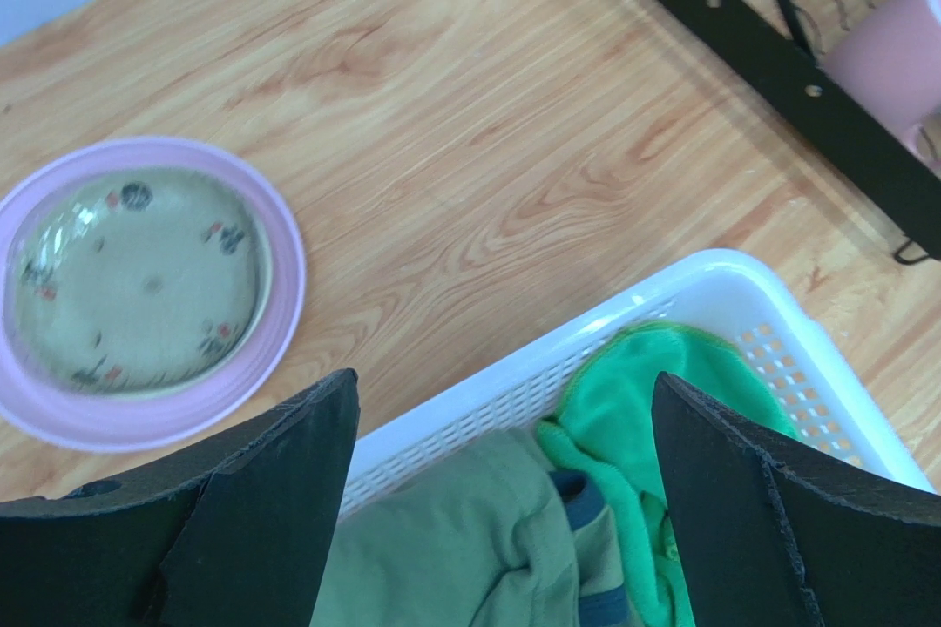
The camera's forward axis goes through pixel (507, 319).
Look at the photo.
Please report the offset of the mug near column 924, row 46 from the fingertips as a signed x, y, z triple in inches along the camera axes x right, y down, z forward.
9.8, -7.1, 7.3
